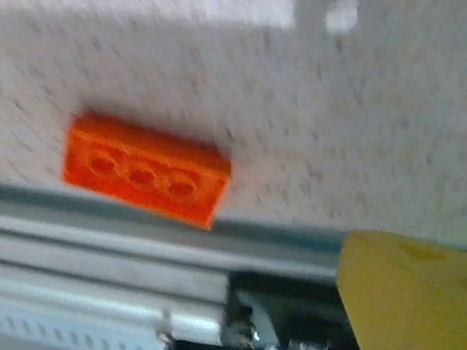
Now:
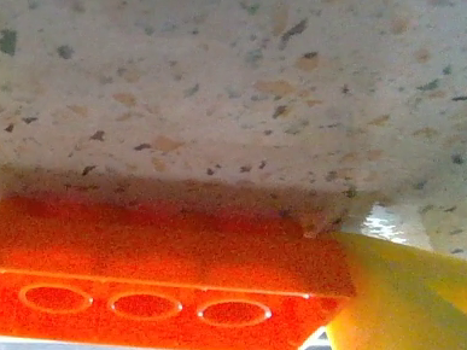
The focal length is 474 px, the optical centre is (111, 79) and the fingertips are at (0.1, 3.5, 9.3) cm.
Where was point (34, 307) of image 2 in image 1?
[92, 171]
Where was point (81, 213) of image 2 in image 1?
[118, 122]
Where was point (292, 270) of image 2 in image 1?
[206, 162]
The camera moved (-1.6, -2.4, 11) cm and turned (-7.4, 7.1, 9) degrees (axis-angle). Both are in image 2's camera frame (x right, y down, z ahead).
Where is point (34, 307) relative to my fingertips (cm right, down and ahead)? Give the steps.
Match in image 1: (92, 171)
Lens distortion: small
Corrected for the turn = (92, 171) rotated by (7.4, -7.1, -9) degrees = (43, 116)
Shift in y = 116 - 307 = -191 px
Pixels from centre = 116 - 79 = 37 px
Depth = (focal length · move down - pixels from centre · move ahead) / shift = (474 · (-2.4) - 37 · 11) / (-191) = (-1137.6 - 407) / (-191) = -1544.6 / (-191) = 8.1 cm
Right of the camera = (x - centre x) · depth / focal length = (34 - 111) · 8.1 / 474 = -1.3 cm
Down from the camera = (y - centre y) · depth / focal length = (307 - 79) · 8.1 / 474 = 3.9 cm
From the fingertips = (right, down, depth) - fingertips = (-1.3, 3.9, 8.1) - (0.1, 3.5, 9.3) = (-1.4, 0.4, -1.2) cm
Between the fingers? yes
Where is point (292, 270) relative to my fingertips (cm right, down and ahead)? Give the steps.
Match in image 1: (206, 162)
Lens distortion: small
Corrected for the turn = (206, 162) rotated by (7.4, -7.1, -9) degrees = (152, 88)
Shift in y = 88 - 270 = -182 px
Pixels from centre = 88 - 79 = 9 px
Depth = (focal length · move down - pixels from centre · move ahead) / shift = (474 · (-2.4) - 9 · 11) / (-182) = (-1137.6 - 99) / (-182) = -1236.6 / (-182) = 6.8 cm
Right of the camera = (x - centre x) · depth / focal length = (292 - 111) · 6.8 / 474 = 2.6 cm
Down from the camera = (y - centre y) · depth / focal length = (270 - 79) · 6.8 / 474 = 2.7 cm
From the fingertips = (right, down, depth) - fingertips = (2.6, 2.7, 6.8) - (0.1, 3.5, 9.3) = (2.5, -0.8, -2.5) cm
Between the fingers? maybe
